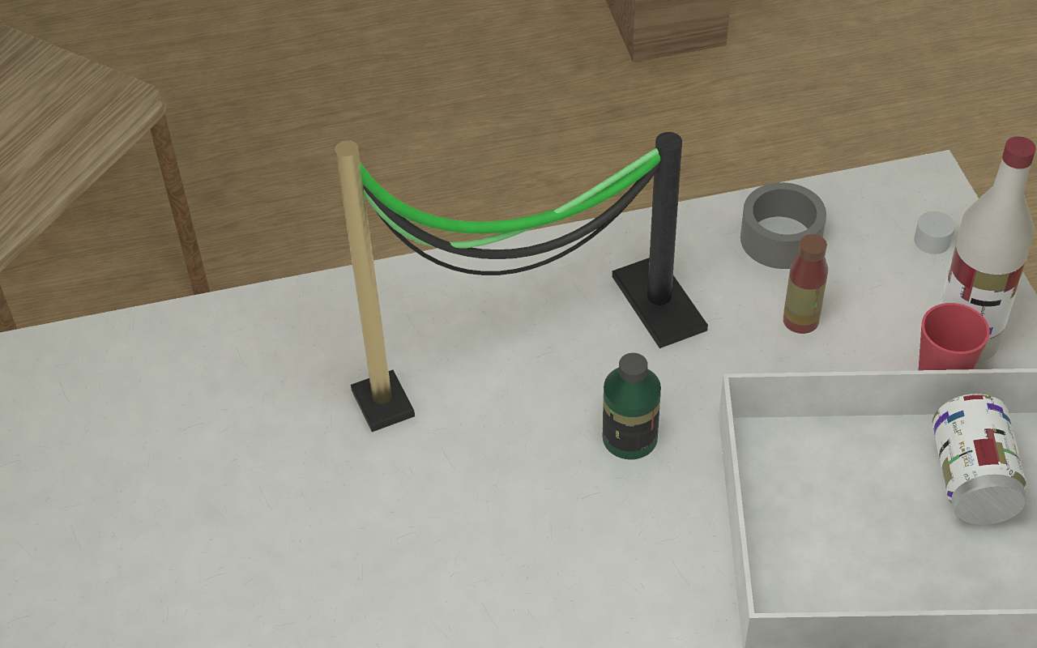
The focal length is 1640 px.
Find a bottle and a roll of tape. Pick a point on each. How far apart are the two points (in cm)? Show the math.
Bottle: pixel (806, 285), depth ≈ 183.8 cm
Roll of tape: pixel (779, 206), depth ≈ 200.9 cm
Difference in the image plane ≈ 10.1 cm
Depth difference = 200.9 - 183.8 = 17.1 cm
Total distance = sqrt(difference in the image plane^2 + depth difference^2) = sqrt(10.1^2 + 17.1^2) = 19.9 cm
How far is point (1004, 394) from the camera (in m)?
1.789
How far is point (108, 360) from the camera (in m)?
1.901
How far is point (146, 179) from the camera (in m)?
3.026
